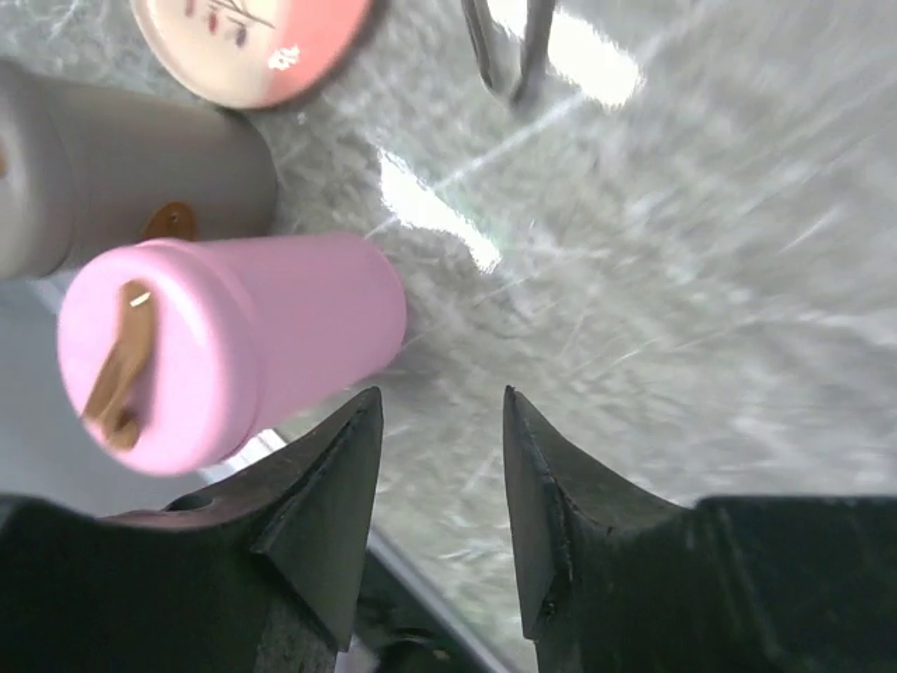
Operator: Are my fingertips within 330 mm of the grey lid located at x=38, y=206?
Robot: Yes.
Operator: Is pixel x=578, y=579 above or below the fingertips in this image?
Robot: In the image, pixel x=578, y=579 is below the fingertips.
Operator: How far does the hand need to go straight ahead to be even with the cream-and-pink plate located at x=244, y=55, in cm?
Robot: 29.7 cm forward.
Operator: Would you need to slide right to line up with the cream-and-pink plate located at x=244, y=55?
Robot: No.
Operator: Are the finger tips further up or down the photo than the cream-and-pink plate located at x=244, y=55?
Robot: The finger tips are further down in the photo.
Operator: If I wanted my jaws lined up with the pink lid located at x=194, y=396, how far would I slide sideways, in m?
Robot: About 0.107 m left.
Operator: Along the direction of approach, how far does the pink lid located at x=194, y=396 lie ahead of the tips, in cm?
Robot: About 4.7 cm.
